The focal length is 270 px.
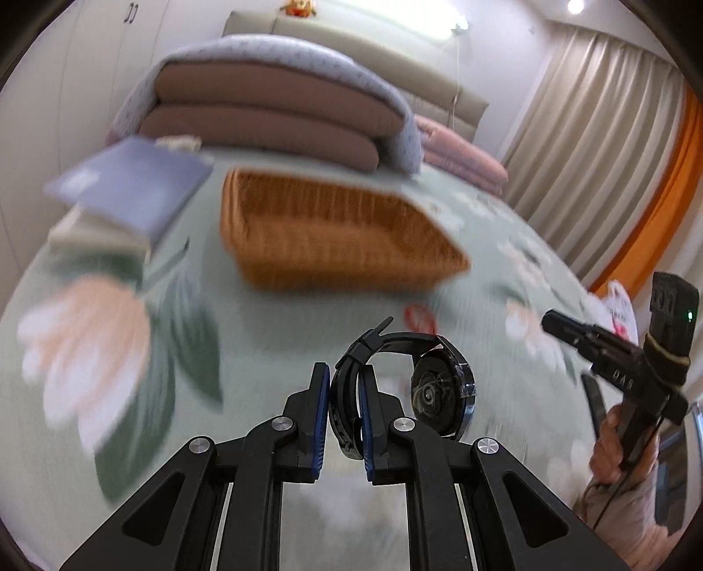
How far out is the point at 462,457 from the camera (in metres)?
0.065

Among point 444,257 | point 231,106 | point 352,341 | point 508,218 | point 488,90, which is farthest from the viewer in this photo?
point 488,90

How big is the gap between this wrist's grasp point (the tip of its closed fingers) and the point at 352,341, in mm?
120

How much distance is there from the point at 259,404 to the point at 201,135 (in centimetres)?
57.2

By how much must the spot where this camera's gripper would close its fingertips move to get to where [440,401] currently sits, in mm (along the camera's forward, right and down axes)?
(-15, 45, 13)

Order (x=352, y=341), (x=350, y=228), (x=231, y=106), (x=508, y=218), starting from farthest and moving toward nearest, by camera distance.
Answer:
(x=508, y=218) → (x=231, y=106) → (x=350, y=228) → (x=352, y=341)

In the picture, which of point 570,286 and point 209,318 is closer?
point 209,318

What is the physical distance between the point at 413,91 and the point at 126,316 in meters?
1.908

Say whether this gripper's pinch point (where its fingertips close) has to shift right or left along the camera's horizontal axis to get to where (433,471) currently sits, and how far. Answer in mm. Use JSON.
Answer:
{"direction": "right", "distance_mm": 22}

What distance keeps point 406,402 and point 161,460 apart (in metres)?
0.200

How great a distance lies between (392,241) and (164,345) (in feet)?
1.083

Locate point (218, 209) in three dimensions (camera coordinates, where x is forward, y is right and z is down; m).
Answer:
(0.325, -0.173, -0.124)

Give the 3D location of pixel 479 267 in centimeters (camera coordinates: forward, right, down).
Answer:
(48.2, 26.1, -6.4)

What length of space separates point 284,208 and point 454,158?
1232 millimetres

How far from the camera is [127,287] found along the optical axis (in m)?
0.196

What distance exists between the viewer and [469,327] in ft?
1.089

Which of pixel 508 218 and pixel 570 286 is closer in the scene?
pixel 570 286

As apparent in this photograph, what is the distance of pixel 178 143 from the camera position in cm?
36.4

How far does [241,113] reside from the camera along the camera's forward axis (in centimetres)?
46.1

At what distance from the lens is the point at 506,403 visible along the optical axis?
257 mm

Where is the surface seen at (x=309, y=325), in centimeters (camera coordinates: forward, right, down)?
(24.6, -3.4, 2.2)

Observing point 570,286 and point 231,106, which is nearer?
point 231,106

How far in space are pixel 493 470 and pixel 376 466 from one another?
1.29 inches

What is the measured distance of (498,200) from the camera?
1381mm

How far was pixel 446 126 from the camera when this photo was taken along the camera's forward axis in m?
1.552

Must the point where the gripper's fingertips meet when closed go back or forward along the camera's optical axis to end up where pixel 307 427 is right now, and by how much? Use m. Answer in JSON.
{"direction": "back", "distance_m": 0.055}

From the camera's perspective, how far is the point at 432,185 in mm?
856
